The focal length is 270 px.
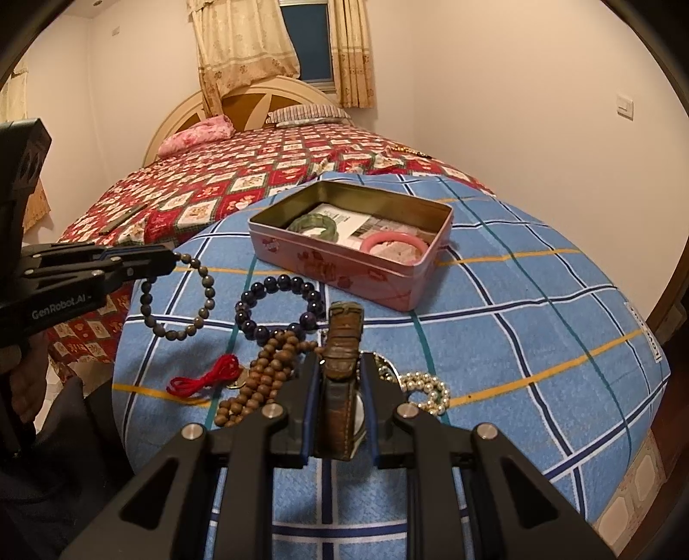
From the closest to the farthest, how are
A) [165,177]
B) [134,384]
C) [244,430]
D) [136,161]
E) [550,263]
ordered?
[244,430] → [134,384] → [550,263] → [165,177] → [136,161]

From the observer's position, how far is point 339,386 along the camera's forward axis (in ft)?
0.357

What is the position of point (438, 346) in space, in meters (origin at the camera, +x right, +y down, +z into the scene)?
(0.078, 0.040, 0.188)

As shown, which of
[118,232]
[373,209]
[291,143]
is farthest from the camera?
[291,143]

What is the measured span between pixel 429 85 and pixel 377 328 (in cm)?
232.1

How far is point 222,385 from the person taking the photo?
0.553ft

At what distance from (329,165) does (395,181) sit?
19.5cm

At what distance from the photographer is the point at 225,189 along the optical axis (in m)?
0.519

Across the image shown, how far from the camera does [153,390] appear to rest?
15.7cm

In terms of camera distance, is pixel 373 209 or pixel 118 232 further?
pixel 118 232

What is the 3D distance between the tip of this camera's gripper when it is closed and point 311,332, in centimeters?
8.4

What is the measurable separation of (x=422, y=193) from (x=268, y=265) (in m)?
0.281

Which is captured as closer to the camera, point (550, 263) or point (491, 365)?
point (491, 365)

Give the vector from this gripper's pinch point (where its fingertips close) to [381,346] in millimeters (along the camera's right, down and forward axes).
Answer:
(33, 3, 65)

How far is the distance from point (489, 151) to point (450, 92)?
1.996 feet

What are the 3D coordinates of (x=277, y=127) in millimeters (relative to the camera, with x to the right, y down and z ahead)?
(-460, -1298, 1733)

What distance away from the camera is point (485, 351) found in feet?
0.583

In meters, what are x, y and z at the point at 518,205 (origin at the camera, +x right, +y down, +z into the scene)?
(1.029, -0.498, 1.169)

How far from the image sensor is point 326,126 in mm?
1509

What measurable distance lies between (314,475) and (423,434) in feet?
0.295

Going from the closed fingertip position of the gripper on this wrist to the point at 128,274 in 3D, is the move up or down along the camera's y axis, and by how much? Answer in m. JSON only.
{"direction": "up", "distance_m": 0.048}

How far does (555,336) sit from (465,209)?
0.809ft

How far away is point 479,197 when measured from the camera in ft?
1.250

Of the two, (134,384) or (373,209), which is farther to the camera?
(373,209)

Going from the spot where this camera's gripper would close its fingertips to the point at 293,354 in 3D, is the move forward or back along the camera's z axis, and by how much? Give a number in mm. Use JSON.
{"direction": "forward", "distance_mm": 40}

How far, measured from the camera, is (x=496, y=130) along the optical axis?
111.6cm

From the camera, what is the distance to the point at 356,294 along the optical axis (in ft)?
0.781
